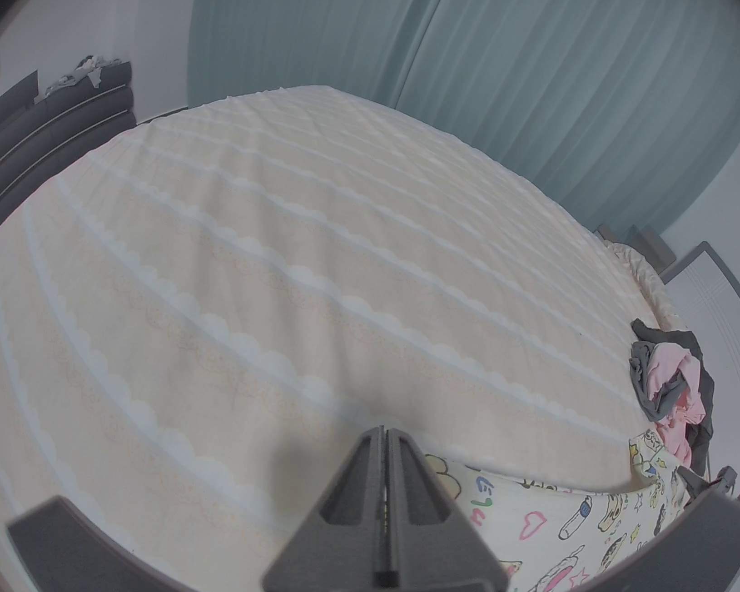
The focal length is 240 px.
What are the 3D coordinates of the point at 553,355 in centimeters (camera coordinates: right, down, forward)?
(22.4, 6.9, 23.3)

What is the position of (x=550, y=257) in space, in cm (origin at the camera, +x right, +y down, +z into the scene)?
(36.2, -8.3, 39.9)

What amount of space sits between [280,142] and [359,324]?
14.15 inches

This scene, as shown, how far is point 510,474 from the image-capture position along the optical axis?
0.449 feet

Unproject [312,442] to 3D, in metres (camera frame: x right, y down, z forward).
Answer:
(-0.036, 0.087, 0.125)

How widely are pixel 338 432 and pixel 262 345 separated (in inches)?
3.04

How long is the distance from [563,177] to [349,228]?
133.9 centimetres

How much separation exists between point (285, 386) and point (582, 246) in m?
0.838

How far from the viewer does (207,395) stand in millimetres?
122

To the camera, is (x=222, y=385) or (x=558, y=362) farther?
(x=558, y=362)

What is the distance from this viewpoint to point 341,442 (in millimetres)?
129

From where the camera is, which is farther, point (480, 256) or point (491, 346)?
point (480, 256)

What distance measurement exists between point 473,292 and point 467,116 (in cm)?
115.6

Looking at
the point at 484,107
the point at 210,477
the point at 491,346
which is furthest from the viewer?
the point at 484,107

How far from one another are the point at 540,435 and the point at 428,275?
7.72 inches

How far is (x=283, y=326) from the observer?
166 millimetres

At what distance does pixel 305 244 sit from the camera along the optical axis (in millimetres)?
222

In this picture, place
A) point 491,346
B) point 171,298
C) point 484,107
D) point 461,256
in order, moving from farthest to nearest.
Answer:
point 484,107
point 461,256
point 491,346
point 171,298

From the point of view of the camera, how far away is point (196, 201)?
217 mm

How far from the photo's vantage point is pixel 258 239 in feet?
0.684

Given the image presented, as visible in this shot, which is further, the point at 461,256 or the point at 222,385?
the point at 461,256

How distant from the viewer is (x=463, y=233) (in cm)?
32.5

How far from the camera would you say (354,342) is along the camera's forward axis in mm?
174
